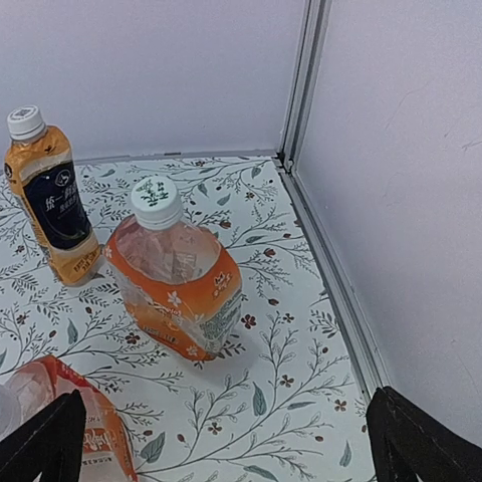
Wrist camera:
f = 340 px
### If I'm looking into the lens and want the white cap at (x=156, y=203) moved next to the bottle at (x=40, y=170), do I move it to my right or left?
right

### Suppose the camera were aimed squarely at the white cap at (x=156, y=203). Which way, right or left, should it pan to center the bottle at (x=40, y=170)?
left

